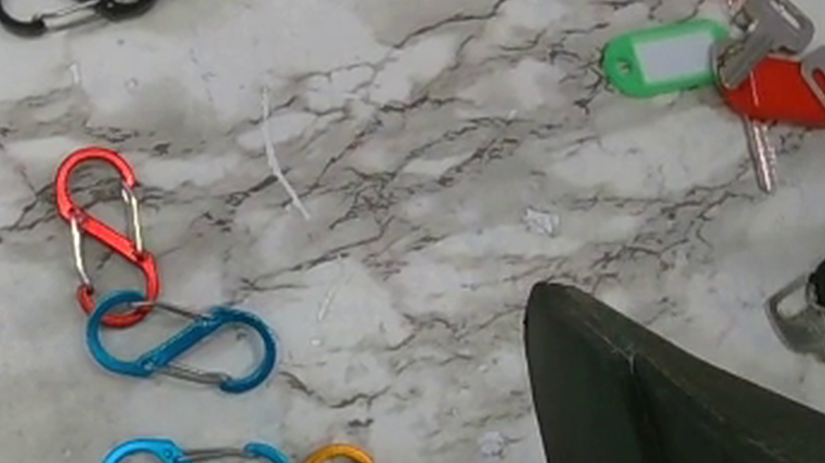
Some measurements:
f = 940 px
### For lining up with the green tag, which lateral direction is correct for the gripper?
Right.

### Is a 300 millimeters forward movement of the gripper going to undershoot the green tag with the fingertips? Return a boolean.
False

